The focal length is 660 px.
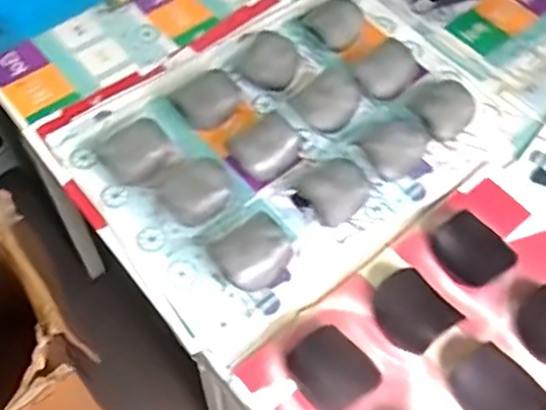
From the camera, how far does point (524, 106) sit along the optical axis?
1.012 metres

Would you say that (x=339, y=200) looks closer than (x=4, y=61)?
Yes

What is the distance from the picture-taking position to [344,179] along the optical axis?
0.906 m

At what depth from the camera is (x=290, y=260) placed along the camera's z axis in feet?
2.743

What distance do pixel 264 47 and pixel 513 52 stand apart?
41.9 centimetres

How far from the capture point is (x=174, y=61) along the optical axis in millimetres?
1046

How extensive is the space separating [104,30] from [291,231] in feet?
1.595

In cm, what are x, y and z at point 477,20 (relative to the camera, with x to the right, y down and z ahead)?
(34.7, -31.2, 111.9)

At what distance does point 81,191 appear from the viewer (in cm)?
90.1

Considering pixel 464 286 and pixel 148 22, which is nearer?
pixel 464 286

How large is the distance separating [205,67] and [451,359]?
1.866 feet

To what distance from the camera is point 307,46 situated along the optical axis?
105.4 centimetres

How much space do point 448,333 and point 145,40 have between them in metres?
0.658

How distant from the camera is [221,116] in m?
0.951

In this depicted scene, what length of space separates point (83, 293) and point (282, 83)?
34.49 inches

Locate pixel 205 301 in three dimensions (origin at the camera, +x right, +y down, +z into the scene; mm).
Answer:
(-81, 117, 802)

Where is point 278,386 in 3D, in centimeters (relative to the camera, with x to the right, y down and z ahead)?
(0.6, 20.5, 75.2)

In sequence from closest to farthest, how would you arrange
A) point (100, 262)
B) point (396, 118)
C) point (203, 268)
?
point (203, 268) < point (396, 118) < point (100, 262)

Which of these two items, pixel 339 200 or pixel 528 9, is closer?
pixel 339 200

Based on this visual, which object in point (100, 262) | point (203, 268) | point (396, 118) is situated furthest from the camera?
point (100, 262)

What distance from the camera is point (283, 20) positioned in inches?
43.25

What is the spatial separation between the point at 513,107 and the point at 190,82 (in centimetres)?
49.5

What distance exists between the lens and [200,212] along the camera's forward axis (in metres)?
0.863
